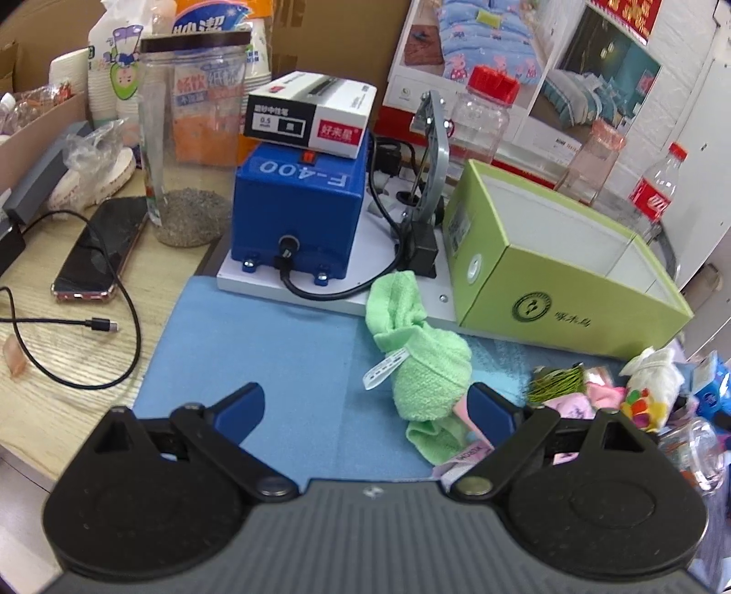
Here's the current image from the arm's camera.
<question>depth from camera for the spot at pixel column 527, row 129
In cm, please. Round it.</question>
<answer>43 cm.</answer>
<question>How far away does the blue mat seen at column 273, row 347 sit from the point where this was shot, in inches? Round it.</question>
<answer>10 in.</answer>
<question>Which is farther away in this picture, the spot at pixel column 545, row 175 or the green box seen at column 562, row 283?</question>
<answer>The spot at pixel column 545, row 175.</answer>
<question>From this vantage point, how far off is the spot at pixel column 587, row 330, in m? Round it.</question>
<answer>0.28 m.</answer>
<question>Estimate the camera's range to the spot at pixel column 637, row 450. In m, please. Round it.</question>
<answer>0.06 m.</answer>
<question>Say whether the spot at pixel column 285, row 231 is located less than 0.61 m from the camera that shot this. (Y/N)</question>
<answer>Y.</answer>
